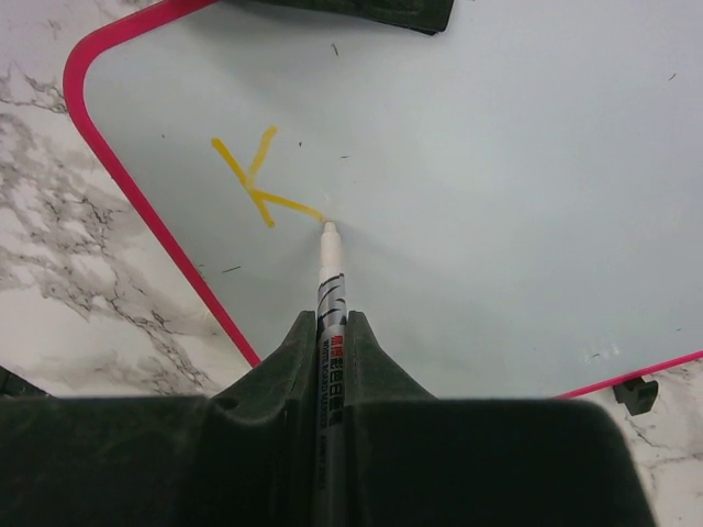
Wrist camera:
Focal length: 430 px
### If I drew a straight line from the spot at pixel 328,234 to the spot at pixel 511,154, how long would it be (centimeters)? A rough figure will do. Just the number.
8

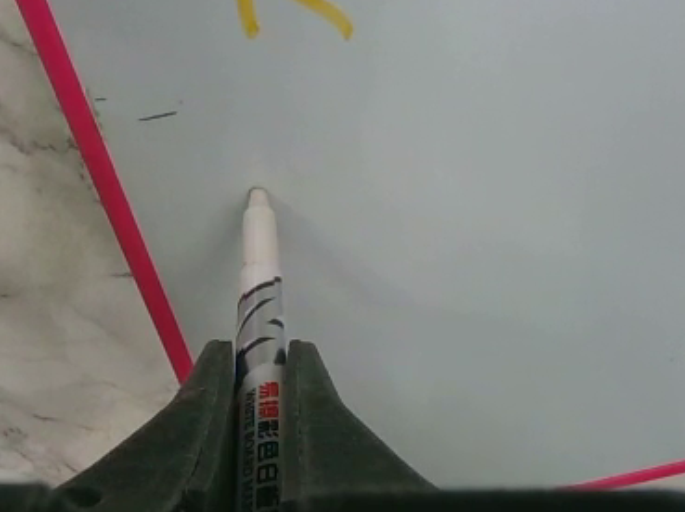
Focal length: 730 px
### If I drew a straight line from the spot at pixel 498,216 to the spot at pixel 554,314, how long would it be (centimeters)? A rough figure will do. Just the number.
4

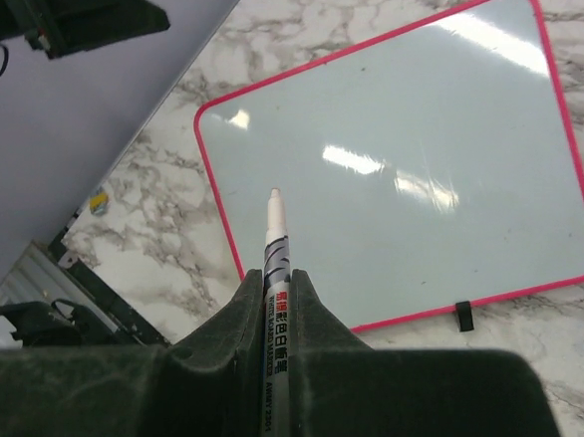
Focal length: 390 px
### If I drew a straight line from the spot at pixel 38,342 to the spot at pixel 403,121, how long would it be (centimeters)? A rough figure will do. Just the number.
47

